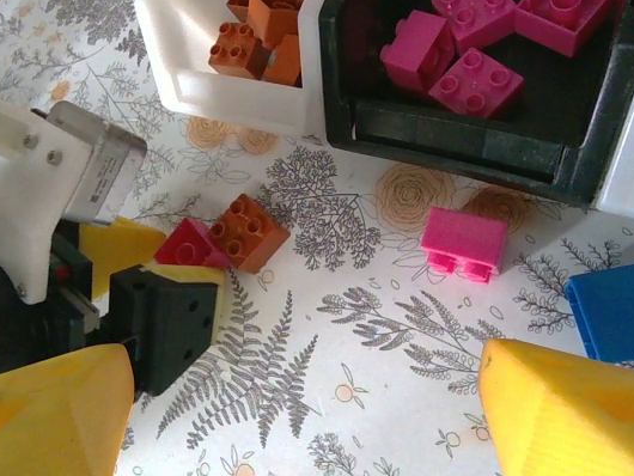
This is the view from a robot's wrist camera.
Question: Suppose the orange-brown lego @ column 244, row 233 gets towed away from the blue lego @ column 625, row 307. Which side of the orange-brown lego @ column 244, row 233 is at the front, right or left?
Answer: Left

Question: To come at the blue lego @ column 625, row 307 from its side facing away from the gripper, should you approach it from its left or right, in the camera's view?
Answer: Right

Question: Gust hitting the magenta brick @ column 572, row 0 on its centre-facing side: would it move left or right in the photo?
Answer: Right

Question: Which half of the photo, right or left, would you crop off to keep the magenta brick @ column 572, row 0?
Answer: Left

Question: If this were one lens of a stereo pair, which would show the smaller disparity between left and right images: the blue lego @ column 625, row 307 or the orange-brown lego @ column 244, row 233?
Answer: The orange-brown lego

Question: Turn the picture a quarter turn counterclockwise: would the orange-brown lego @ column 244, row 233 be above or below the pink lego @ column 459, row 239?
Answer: Below

